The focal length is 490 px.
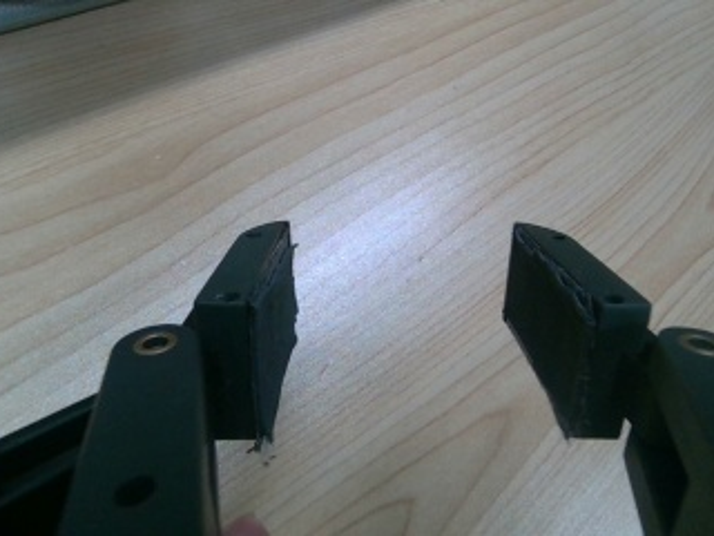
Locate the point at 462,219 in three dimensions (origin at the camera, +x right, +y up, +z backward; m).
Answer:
(0.038, 0.017, -0.173)

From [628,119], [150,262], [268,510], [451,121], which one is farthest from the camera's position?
[628,119]

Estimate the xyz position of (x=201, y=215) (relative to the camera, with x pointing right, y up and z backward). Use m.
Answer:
(-0.049, 0.016, -0.154)

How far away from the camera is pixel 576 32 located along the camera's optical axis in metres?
0.237

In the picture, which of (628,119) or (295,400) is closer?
(295,400)

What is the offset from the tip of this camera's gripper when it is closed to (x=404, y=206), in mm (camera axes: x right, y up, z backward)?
(9, 17, -63)

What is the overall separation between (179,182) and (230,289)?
89 mm

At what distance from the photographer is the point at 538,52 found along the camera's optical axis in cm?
22.3

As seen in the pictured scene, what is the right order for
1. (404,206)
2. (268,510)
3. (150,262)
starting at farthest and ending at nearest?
(404,206) → (150,262) → (268,510)

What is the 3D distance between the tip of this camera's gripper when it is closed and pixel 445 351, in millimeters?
56

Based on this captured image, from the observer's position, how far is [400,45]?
0.206m

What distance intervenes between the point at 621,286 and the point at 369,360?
0.262 feet

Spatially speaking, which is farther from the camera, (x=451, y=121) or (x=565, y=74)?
(x=565, y=74)

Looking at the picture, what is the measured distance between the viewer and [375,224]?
16.5 centimetres

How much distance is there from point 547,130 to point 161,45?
6.14 inches

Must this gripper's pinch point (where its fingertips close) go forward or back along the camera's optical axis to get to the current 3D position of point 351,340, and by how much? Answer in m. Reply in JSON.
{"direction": "forward", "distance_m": 0.038}

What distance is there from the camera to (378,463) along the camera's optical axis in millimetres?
132

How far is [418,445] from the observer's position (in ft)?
0.447

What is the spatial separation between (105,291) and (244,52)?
0.105 metres

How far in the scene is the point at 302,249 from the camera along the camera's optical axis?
0.156 meters

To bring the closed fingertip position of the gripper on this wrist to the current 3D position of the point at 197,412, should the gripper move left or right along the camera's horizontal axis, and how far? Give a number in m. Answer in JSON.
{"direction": "left", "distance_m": 0.028}

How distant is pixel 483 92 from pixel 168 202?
135mm

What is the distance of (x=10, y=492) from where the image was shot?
0.202ft

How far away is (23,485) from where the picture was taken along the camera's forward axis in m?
0.063

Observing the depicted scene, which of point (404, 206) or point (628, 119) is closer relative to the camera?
point (404, 206)

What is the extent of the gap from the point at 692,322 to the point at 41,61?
248 mm

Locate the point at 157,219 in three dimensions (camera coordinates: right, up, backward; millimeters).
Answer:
(-61, 15, -150)
